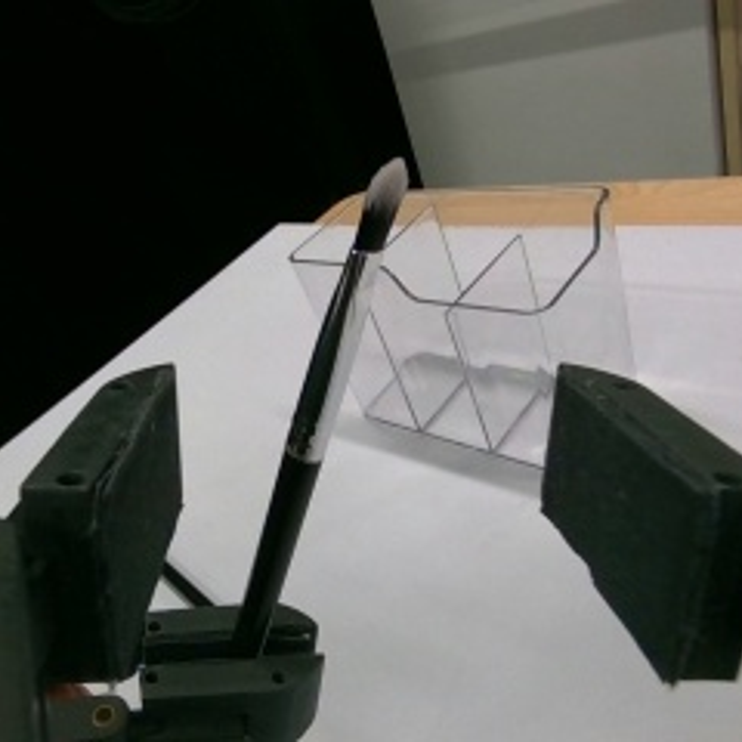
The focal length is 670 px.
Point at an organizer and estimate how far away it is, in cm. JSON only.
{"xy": [499, 289], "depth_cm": 28.1}
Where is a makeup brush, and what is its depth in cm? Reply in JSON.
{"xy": [347, 304], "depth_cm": 10.6}
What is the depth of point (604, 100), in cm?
135.9
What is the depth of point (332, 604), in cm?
27.3
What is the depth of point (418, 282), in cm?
31.6
